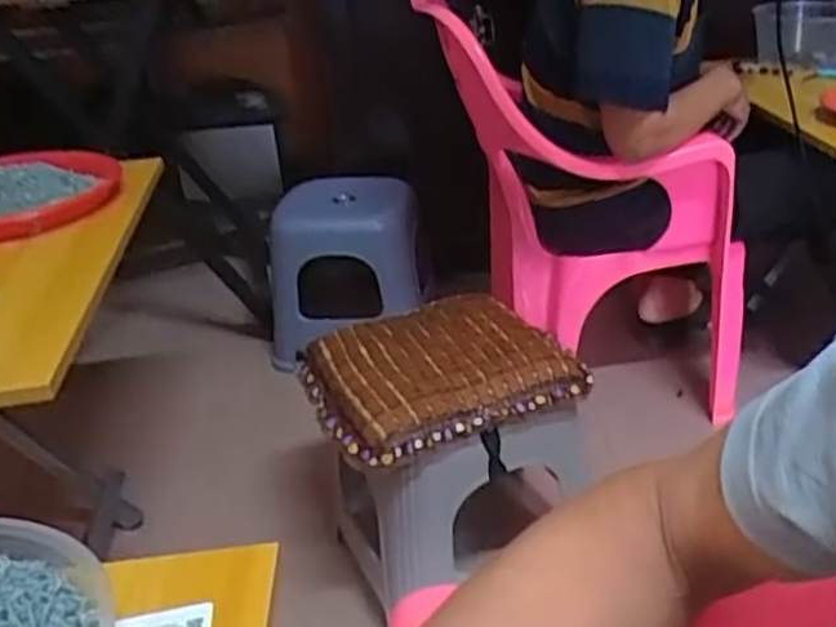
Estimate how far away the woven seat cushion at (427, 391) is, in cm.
99.6
